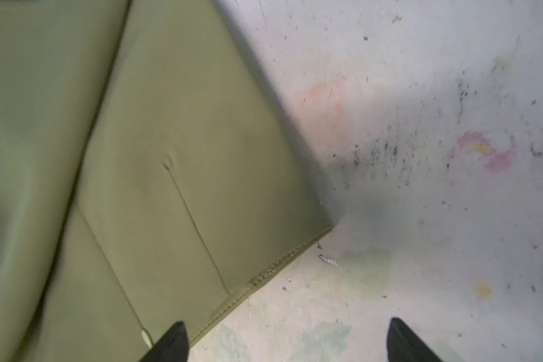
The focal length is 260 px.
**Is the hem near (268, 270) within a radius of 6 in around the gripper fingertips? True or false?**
True.

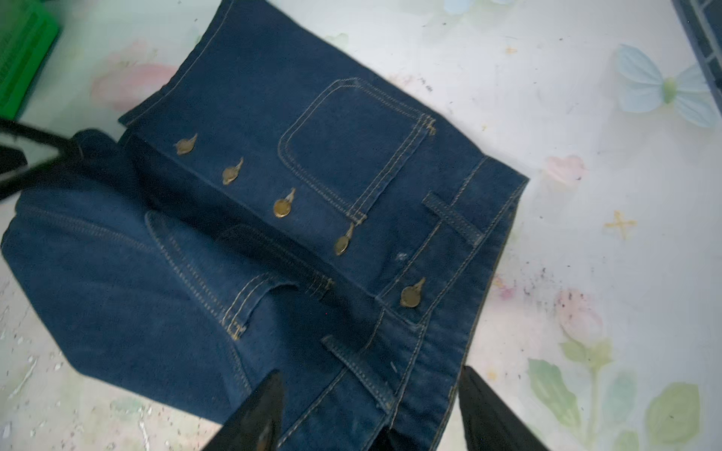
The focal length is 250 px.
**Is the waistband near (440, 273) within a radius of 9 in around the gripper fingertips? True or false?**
True.

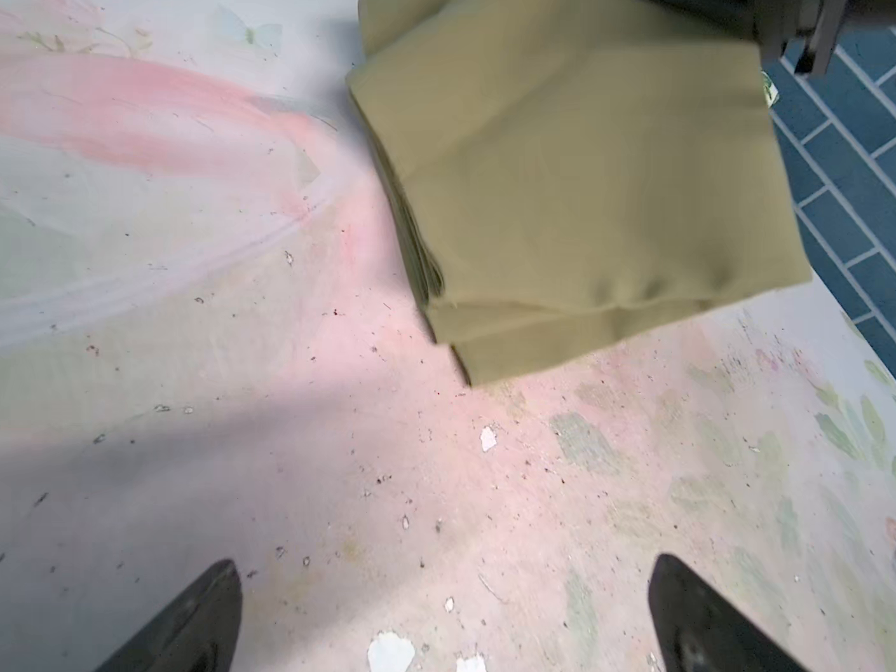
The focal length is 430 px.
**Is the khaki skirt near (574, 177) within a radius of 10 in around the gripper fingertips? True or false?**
True.

